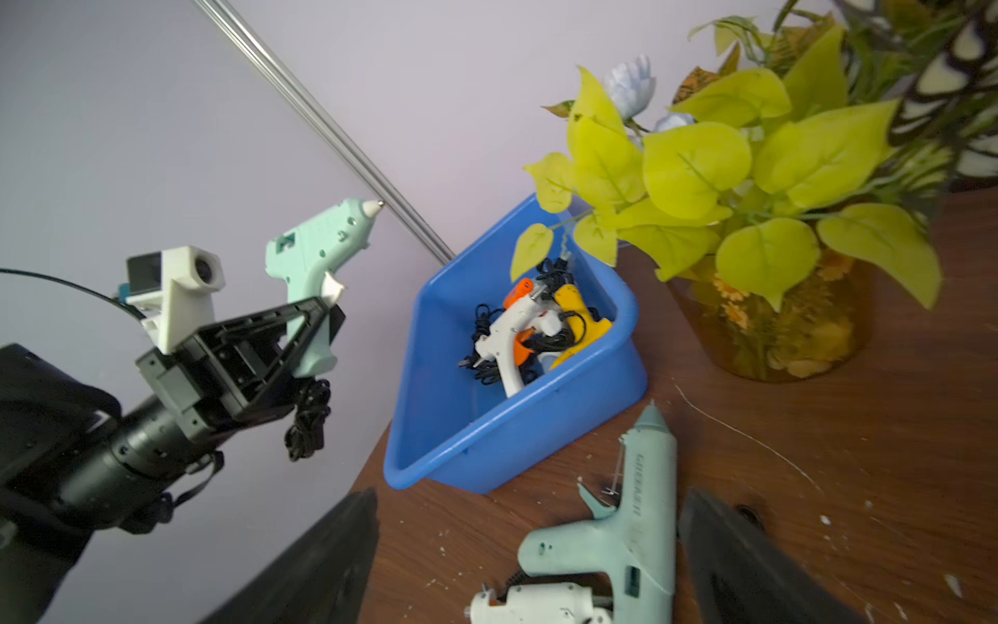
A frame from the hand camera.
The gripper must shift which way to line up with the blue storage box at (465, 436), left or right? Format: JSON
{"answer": "left"}

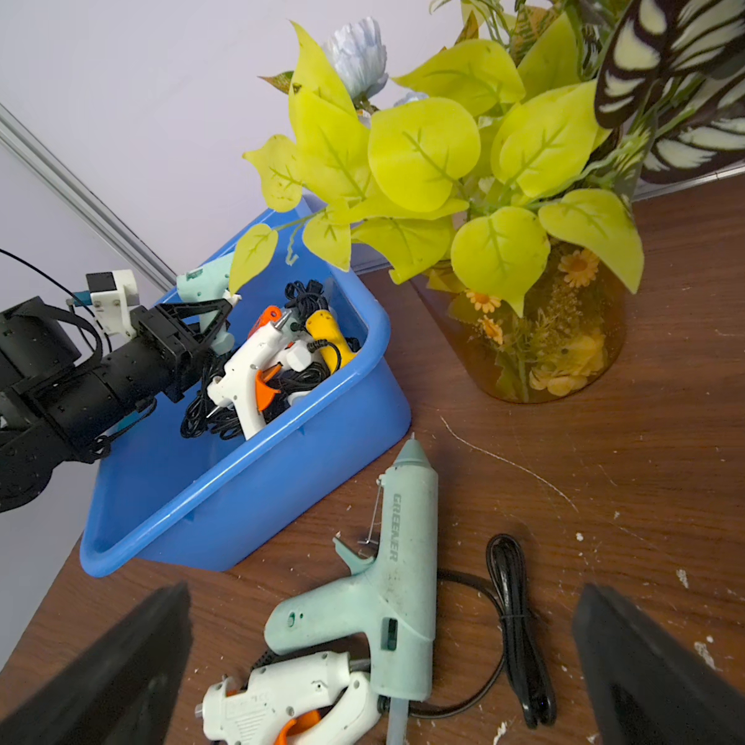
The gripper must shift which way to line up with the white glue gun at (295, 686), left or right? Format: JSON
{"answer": "left"}

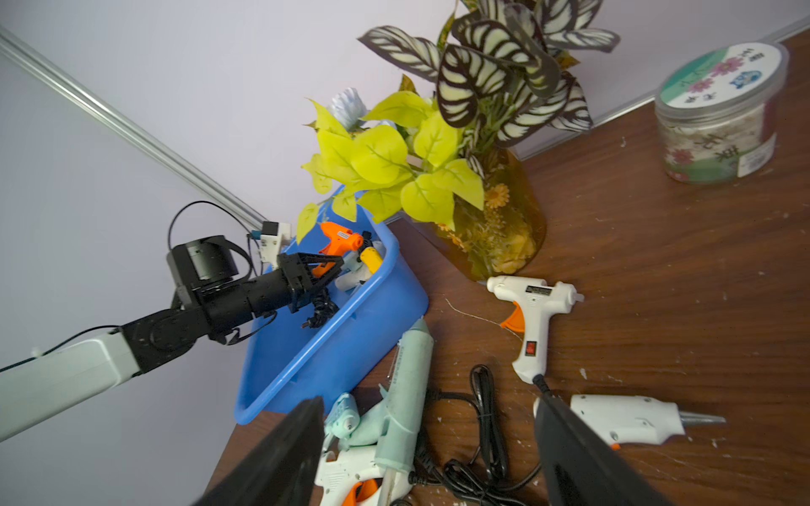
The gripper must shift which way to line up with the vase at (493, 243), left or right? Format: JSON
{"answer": "right"}

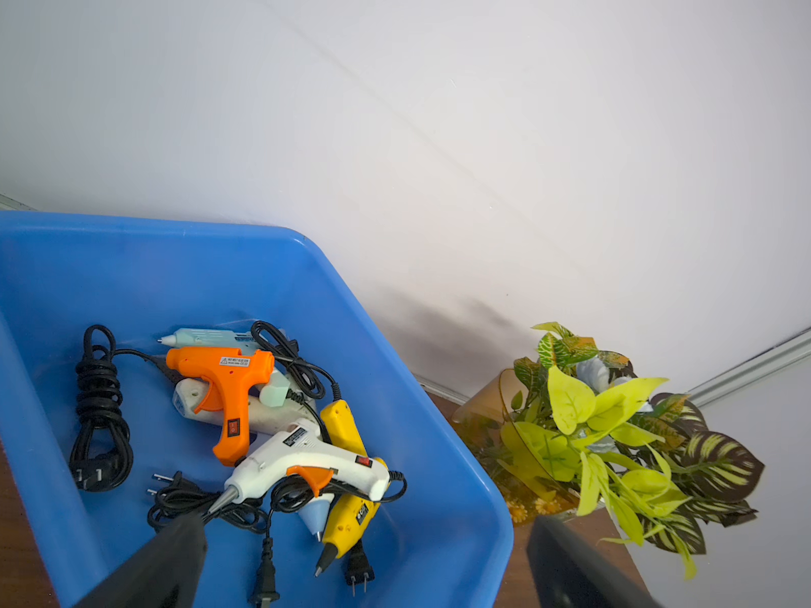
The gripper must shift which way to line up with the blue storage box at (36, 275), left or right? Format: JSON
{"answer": "left"}

